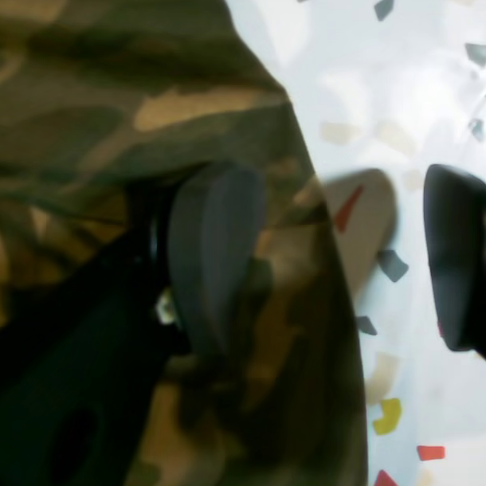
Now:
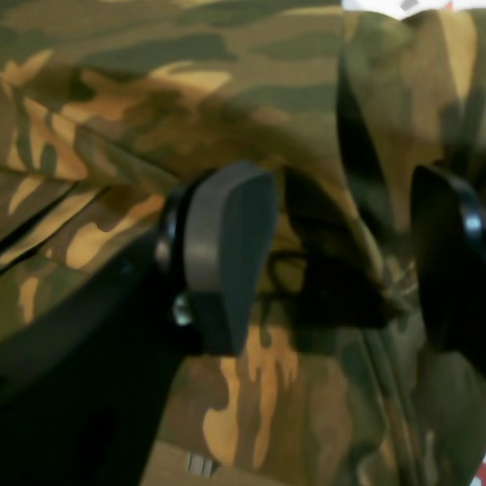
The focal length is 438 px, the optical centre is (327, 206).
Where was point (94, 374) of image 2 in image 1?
on the gripper
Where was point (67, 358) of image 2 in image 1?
on the gripper
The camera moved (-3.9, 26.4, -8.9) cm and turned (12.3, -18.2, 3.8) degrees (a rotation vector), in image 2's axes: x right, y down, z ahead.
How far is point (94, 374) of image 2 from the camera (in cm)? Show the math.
Same point in image 1: it moves with the camera, so can't triangulate
Depth: about 6.3 cm
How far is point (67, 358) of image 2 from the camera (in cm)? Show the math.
Same point in image 1: it moves with the camera, so can't triangulate
Depth: about 5.8 cm
